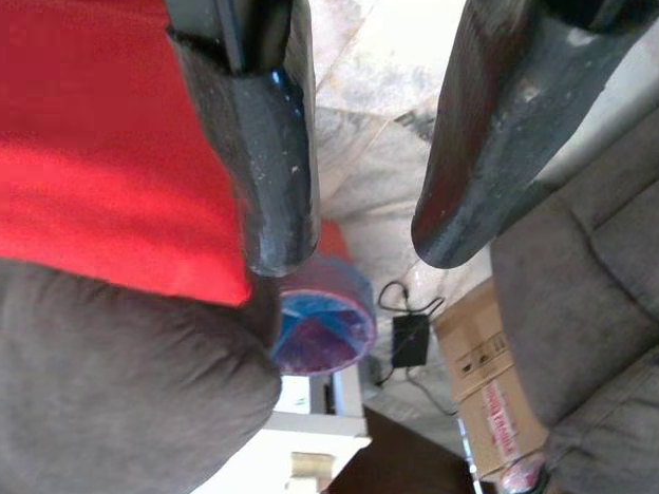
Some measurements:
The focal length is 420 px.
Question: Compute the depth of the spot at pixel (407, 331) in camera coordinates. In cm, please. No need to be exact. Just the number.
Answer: 117

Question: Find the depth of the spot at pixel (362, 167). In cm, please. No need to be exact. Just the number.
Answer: 84

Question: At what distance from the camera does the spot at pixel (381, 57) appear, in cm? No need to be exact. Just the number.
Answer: 69

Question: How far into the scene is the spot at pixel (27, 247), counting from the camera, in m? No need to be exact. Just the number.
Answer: 0.27

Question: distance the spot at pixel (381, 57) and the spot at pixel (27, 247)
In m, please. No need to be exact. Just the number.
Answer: 0.60

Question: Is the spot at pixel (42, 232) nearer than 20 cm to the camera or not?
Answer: no

